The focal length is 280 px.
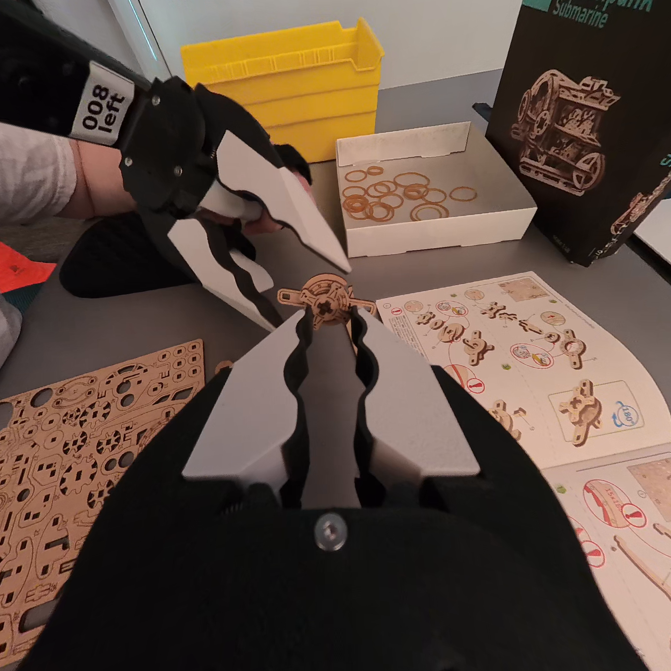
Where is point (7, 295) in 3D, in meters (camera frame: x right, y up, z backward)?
(-0.441, 0.053, -0.378)

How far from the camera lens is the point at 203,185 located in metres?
0.18

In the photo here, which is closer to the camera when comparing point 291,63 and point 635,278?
point 635,278

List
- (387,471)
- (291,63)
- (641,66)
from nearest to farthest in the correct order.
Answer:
(387,471), (641,66), (291,63)

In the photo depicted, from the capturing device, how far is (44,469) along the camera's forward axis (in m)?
0.19

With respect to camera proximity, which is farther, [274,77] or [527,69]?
[274,77]

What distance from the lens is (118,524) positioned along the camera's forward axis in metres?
0.06

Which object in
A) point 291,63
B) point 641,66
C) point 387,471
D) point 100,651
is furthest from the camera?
point 291,63

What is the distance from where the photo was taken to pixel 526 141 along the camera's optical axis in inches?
10.57

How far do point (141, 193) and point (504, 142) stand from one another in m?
0.34

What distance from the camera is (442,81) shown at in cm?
51.6

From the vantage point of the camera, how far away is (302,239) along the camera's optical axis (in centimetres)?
15.2

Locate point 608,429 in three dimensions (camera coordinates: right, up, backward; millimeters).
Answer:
(158, -54, -163)

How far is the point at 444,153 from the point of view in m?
0.37

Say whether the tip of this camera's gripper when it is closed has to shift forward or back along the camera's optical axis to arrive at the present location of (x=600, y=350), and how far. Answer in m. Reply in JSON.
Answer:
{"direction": "forward", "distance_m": 0.029}

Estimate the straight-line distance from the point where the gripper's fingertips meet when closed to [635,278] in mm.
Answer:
264

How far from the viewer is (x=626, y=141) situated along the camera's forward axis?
0.611 feet

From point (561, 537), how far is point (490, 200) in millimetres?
339

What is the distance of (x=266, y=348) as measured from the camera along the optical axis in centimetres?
10.4

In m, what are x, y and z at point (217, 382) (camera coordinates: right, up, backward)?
(-0.037, -0.015, -0.089)

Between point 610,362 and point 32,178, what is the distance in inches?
19.88

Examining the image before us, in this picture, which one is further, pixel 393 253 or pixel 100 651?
pixel 393 253

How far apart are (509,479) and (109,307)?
34.1 cm

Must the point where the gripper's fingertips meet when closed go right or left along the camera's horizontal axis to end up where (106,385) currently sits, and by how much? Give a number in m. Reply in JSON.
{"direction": "left", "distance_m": 0.180}

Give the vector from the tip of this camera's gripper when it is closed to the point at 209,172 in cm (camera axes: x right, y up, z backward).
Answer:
(-7.7, 8.9, -2.2)

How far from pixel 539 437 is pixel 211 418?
0.18 m

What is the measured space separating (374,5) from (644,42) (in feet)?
8.79
